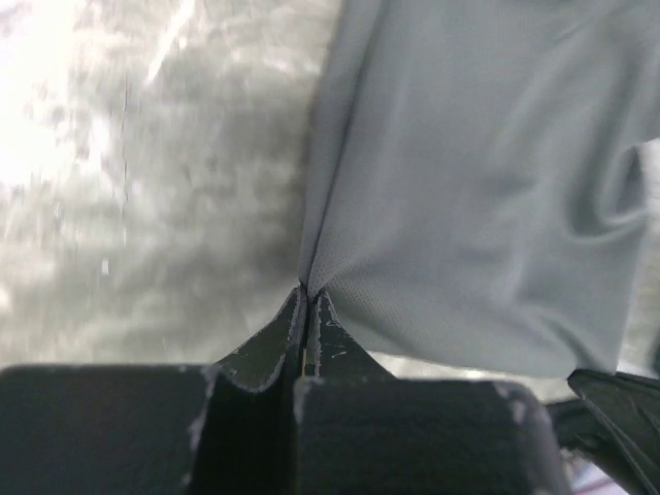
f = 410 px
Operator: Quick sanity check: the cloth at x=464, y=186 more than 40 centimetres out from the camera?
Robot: No
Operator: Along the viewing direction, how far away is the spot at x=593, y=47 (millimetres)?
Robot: Around 205 millimetres
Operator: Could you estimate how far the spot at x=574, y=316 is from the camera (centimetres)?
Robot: Around 24.2 centimetres
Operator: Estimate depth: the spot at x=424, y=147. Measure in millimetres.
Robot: Around 183 millimetres
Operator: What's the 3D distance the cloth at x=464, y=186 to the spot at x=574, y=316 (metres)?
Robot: Around 0.119 metres
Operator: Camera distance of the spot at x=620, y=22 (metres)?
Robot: Around 0.205 metres
